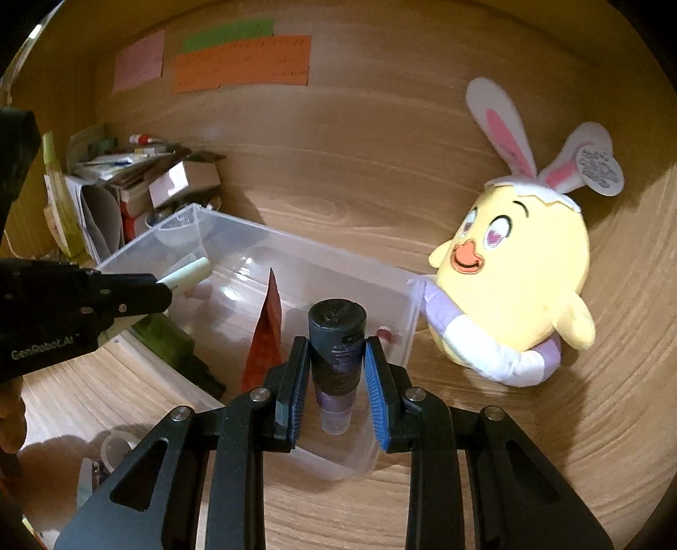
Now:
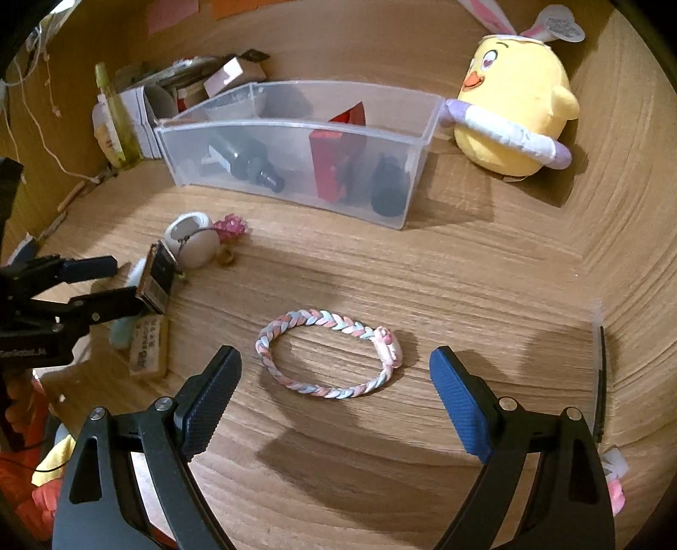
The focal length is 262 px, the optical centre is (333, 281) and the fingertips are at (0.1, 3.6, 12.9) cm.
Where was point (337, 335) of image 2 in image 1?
out of view
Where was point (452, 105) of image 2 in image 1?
[431, 302]
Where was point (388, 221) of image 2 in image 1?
[321, 471]
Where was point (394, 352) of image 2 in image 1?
out of view
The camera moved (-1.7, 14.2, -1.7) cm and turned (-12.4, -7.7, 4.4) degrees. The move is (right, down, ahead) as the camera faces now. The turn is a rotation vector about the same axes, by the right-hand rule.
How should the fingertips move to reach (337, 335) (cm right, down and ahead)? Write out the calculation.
Match in image 1: out of view, so can't triangulate
Depth by eye ≈ 13.8 cm
Right of the camera = (x - centre x) · depth / focal length = (337 - 333) · 13.8 / 262 = 0.2 cm
Down from the camera = (y - centre y) · depth / focal length = (335 - 281) · 13.8 / 262 = 2.8 cm
From the fingertips = (right, down, depth) - fingertips = (0.2, 2.8, 13.8) - (0.1, 3.6, 12.9) = (0.1, -0.8, 0.9) cm
If I closed now, would that point be between the fingertips? maybe
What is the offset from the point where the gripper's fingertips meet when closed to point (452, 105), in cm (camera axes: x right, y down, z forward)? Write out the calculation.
Match in image 1: (431, 302)
Lens distortion: too large to triangulate
Depth by eye ≈ 19.3 cm
Right of the camera ≈ 11.6 cm
Down from the camera ≈ -17.2 cm
From the fingertips = (right, down, depth) - fingertips = (11.6, -17.2, 19.3) - (0.1, 3.6, 12.9) = (11.5, -20.8, 6.4) cm
If I closed now, would that point be between the fingertips? no
